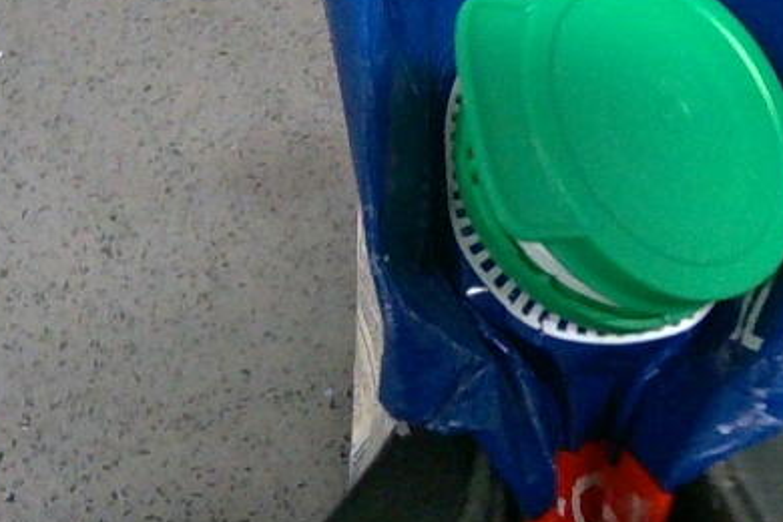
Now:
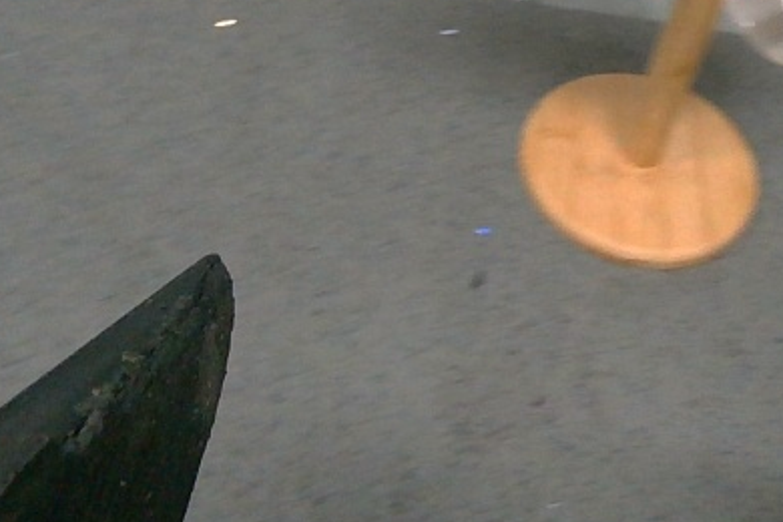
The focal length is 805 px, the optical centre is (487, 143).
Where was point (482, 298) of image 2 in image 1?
[171, 5]
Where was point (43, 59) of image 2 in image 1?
out of view
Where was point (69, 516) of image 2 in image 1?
on the gripper
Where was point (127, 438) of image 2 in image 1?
on the gripper
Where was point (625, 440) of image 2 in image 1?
hidden
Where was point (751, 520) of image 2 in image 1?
hidden
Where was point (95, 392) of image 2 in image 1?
on the gripper
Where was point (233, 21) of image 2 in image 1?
out of view
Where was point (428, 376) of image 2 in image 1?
[119, 105]
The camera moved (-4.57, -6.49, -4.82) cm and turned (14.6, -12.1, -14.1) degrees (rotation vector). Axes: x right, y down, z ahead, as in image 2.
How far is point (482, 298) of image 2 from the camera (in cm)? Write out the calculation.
Same point in image 1: (171, 5)
Lens distortion: small
Without the rotation = (171, 5) rotated by (-14.6, 12.1, 14.1) degrees = (373, 165)
Parallax in y = 165 - 298 = -133 px
Pixels from centre = 165 - 143 = 22 px
Depth = (focal length × move down - pixels from centre × move ahead) / parallax = (805 × (-6.49) - 22 × (-4.82)) / (-133) = (-5224.45 - (-106.04)) / (-133) = -5118.41 / (-133) = 38.5 cm
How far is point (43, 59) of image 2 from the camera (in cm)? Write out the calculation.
Same point in image 1: out of view, so can't triangulate
Estimated depth ≈ 46.0 cm
